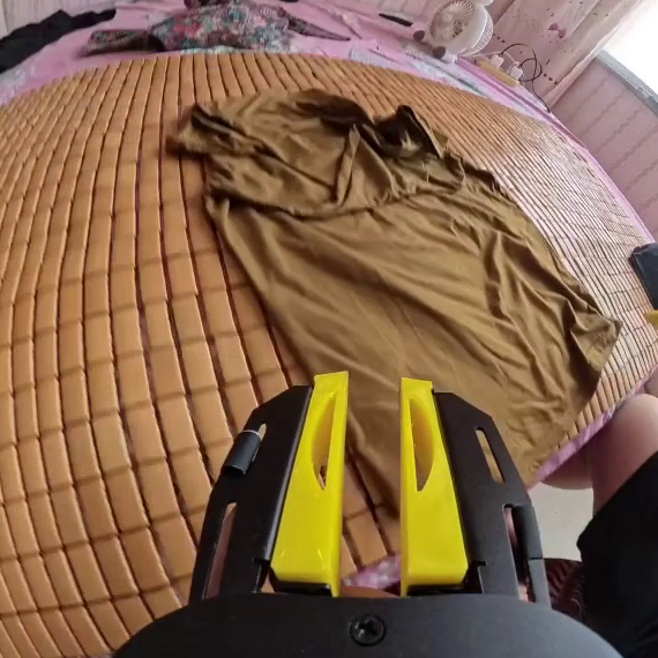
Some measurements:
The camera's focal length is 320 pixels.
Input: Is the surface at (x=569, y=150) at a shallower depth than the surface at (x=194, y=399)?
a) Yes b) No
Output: b
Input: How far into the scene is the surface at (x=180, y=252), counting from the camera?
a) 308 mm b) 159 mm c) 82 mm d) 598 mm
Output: a
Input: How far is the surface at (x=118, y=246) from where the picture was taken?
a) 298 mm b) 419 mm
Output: a
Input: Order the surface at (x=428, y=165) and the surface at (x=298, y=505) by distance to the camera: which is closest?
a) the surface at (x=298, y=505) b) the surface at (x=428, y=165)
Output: a
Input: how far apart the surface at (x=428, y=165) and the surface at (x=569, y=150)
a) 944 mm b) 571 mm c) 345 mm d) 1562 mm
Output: a
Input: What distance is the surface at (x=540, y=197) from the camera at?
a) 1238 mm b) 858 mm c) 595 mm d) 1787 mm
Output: c
